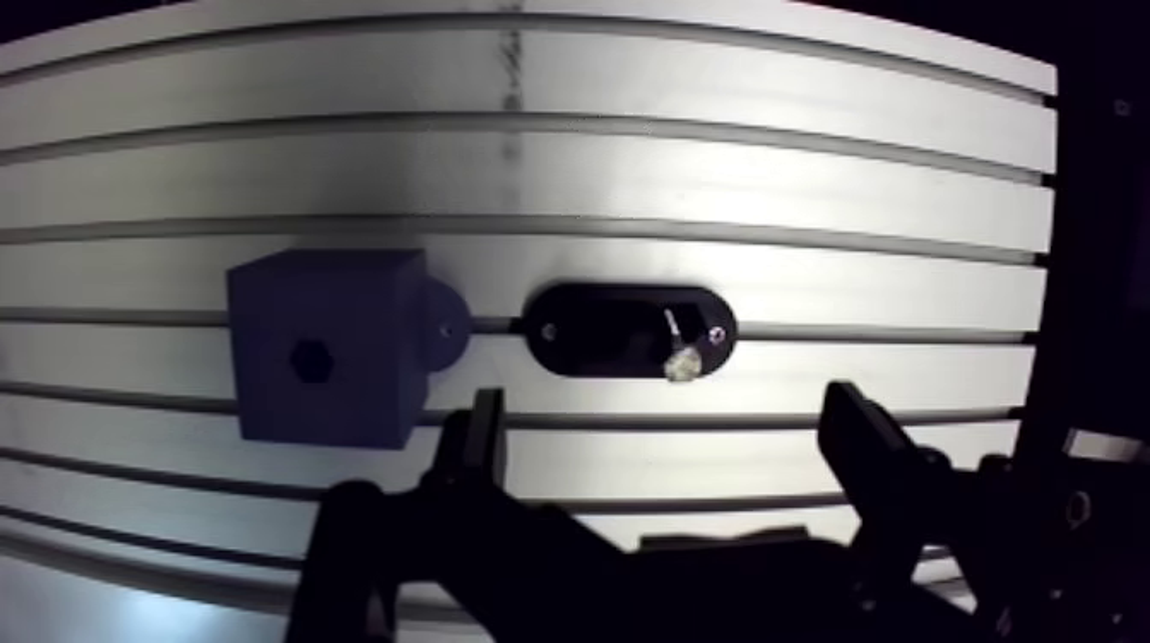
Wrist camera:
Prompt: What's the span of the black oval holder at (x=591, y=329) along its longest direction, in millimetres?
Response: 109 mm or so.

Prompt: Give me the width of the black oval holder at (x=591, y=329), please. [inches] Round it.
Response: Looks like 2 in.

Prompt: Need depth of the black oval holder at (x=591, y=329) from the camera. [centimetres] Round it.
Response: I'd say 31 cm.

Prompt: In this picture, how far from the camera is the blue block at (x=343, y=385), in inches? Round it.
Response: I'd estimate 10 in.

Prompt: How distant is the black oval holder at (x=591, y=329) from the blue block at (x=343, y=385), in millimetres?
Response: That's roughly 120 mm.

